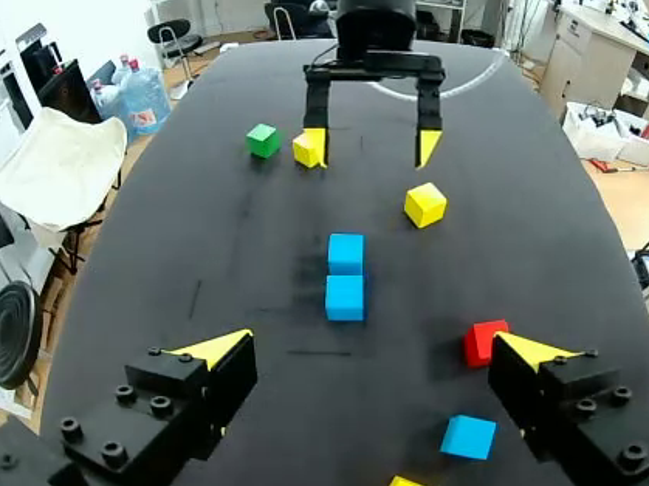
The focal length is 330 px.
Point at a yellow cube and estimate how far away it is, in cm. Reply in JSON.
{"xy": [423, 201], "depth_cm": 32.2}
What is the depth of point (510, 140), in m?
0.446
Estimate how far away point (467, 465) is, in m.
0.194
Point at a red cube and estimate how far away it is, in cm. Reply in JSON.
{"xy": [477, 342], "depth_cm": 23.3}
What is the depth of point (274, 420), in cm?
21.5
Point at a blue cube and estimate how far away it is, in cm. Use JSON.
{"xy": [468, 438], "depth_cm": 18.6}
